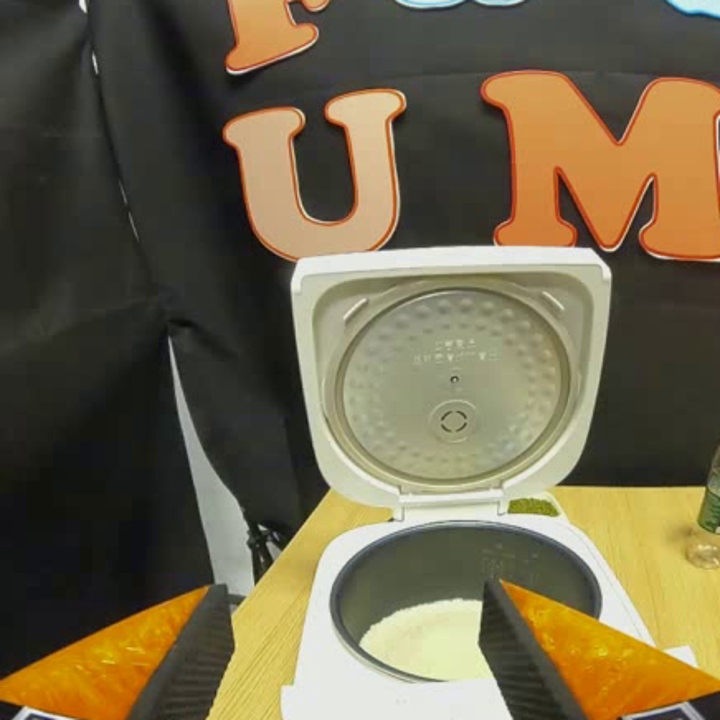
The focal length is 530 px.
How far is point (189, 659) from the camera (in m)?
0.105
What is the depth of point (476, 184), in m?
0.693
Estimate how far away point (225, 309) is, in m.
1.013
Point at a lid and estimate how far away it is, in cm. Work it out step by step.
Position in the image: (450, 331)
Endpoints: (303, 381), (598, 369)
Apparent span = sqrt((598 - 303)**2 + (381 - 369)**2) = 295 px
Real span ~ 23.7 cm
Depth = focal length * real span / apparent span = 530 * 23.7 / 295 = 42.6 cm
